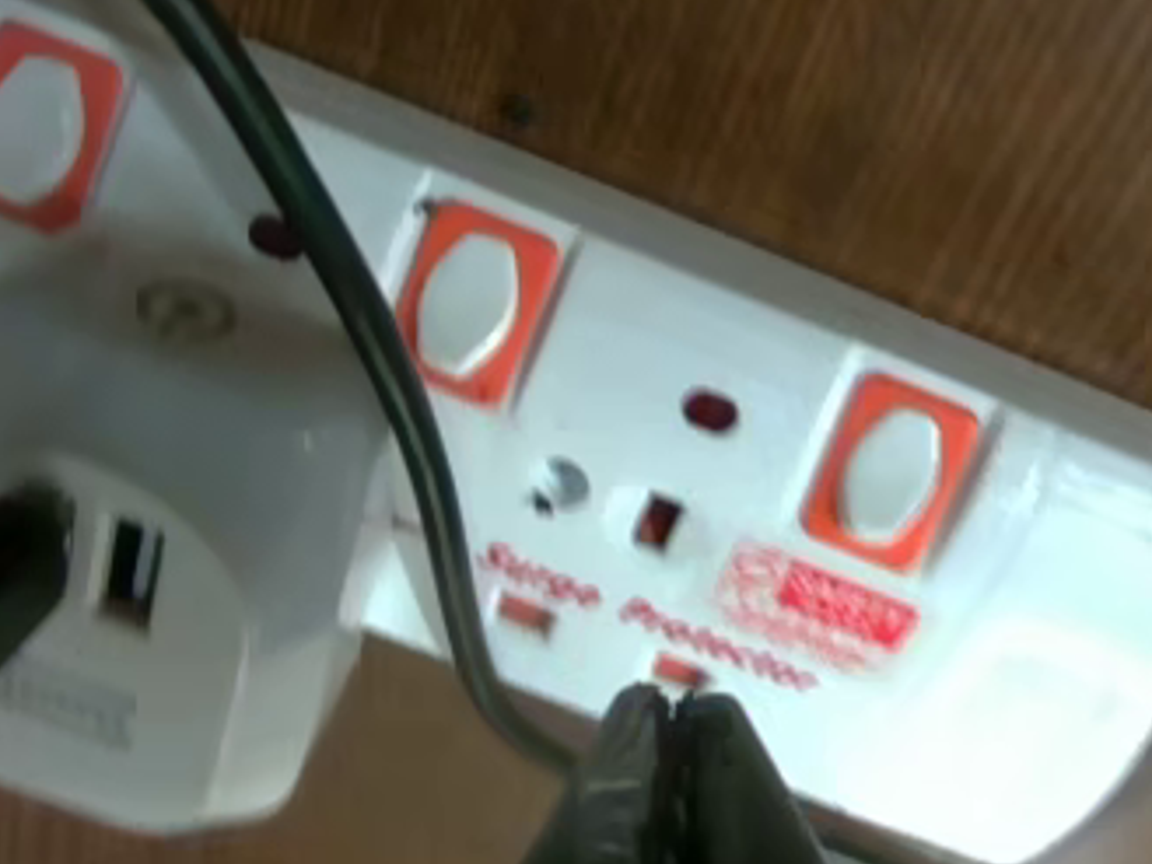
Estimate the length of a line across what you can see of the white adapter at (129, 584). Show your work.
Actual size ≈ 6.5 cm
Opposite edges: (101, 818), (170, 251)
Size in pixels = √((170 - 101)² + (818 - 251)²) = 571 px
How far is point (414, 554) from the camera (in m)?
0.15
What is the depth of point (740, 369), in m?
0.14
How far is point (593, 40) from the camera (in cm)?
14.3
